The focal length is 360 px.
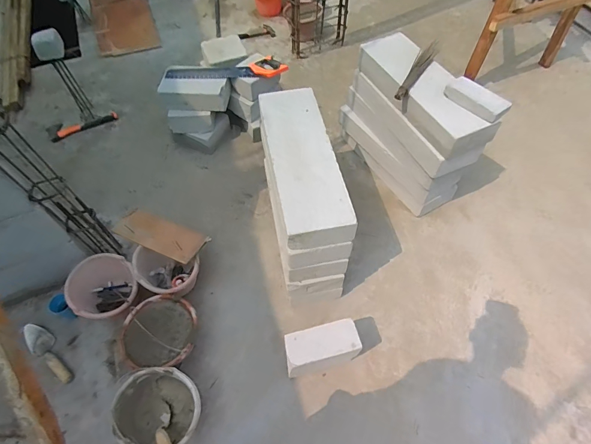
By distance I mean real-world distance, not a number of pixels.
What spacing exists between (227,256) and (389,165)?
81.3 cm

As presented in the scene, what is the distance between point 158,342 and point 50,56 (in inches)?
53.61

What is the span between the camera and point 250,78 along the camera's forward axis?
1.672 m

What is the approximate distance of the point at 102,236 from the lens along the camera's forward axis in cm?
141.4

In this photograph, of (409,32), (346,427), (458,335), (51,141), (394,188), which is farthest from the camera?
(409,32)

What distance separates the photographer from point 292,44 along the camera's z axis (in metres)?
2.234

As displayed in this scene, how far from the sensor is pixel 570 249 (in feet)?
5.030

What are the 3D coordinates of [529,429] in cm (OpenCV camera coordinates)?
(74.9, 66.2, 115.2)

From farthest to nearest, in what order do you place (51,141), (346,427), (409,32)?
(409,32) > (51,141) > (346,427)

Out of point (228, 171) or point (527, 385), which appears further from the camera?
point (228, 171)

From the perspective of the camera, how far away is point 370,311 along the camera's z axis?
1.380 m

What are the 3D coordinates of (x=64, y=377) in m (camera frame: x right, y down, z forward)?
(-0.845, 0.569, 1.318)

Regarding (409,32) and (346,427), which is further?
(409,32)

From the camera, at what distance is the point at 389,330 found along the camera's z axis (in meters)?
1.344

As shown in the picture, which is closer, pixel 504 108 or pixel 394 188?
pixel 504 108

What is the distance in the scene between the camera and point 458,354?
1.289 meters

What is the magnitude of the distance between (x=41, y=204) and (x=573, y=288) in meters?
1.947

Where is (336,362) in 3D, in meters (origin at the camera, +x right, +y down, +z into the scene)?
(0.145, 0.496, 1.271)

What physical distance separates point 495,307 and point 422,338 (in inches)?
12.47

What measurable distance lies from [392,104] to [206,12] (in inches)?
70.63

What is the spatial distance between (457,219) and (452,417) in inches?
32.36

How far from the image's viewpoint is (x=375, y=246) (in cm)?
147.9

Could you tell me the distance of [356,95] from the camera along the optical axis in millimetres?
1638
